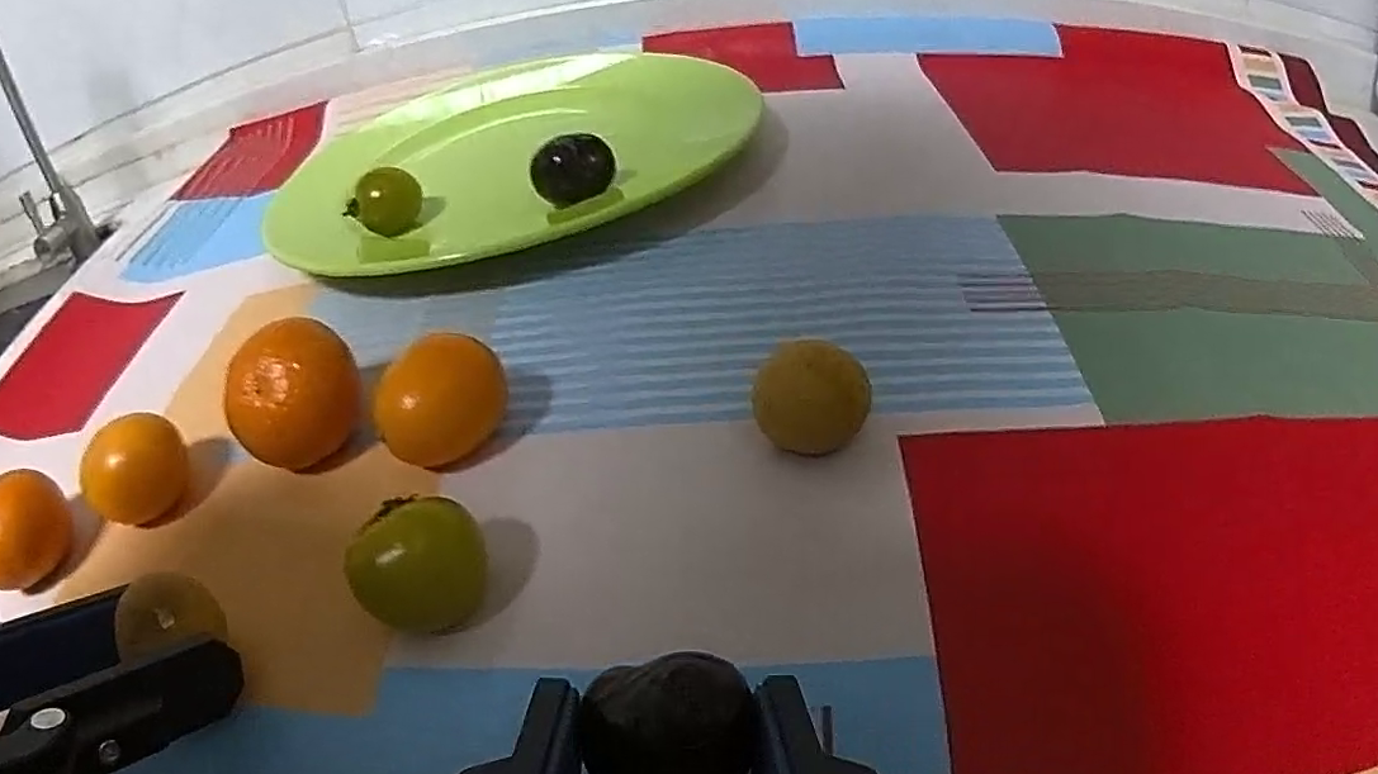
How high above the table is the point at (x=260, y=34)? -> 7.5 cm.
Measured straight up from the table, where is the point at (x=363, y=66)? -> 3.3 cm.
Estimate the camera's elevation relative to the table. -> 12.9 cm.
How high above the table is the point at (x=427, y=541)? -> 2.3 cm.
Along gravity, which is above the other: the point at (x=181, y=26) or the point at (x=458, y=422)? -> The point at (x=181, y=26).
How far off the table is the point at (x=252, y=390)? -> 2.9 cm.
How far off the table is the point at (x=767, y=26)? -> 1.8 cm.
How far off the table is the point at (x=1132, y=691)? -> 0.0 cm.
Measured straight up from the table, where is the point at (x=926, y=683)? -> 0.0 cm.
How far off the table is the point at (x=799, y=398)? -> 1.8 cm.
